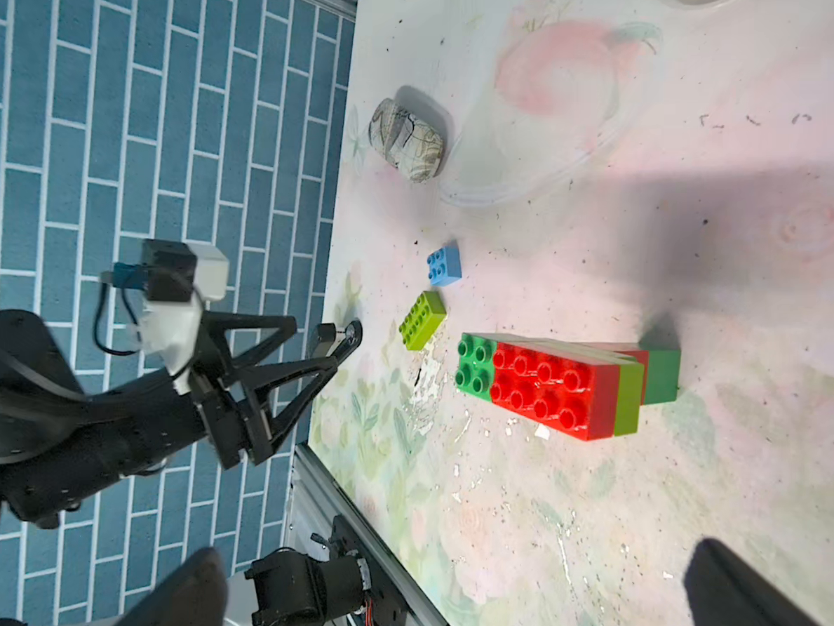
the light-blue lego brick @ (442,264) forward separation from fingertips along the gripper's pointing direction: 15.8 inches
sideways alignment to the light-blue lego brick @ (442,264): left: 0.3 inches
